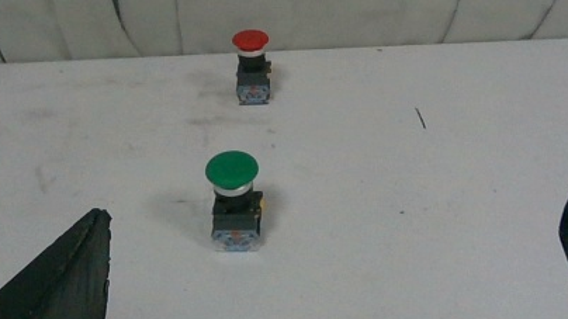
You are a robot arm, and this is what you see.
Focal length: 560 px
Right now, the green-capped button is 0.305 meters from the gripper tips.
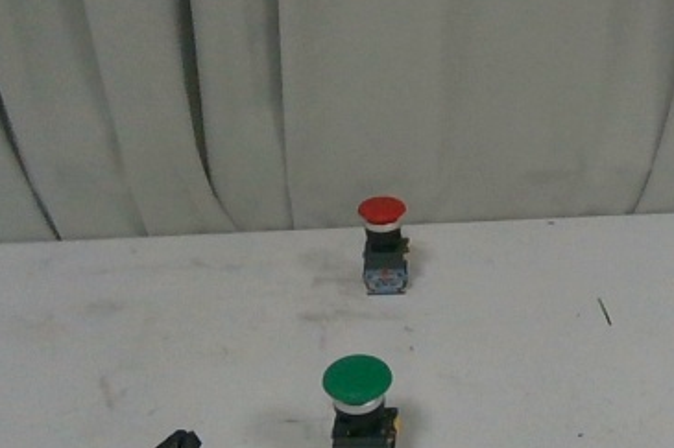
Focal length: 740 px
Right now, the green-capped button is 0.306 meters from the gripper tips.
